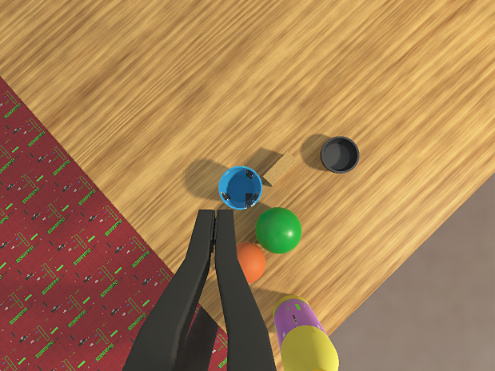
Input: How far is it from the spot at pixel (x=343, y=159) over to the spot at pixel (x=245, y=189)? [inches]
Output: 6.3in
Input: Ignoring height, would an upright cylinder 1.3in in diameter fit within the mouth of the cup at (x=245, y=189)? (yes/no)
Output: Yes
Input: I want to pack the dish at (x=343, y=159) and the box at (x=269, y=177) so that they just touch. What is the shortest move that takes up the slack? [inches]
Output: 1.5in
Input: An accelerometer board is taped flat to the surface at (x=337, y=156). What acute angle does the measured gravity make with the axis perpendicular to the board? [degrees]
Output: 0°
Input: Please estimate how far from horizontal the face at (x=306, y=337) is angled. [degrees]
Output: 62°
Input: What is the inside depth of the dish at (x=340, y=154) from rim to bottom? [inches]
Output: 0.7in
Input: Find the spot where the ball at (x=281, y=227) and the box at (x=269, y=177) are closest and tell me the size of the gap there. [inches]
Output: 1.2in
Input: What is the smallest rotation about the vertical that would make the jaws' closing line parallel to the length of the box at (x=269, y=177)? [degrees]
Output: 46°
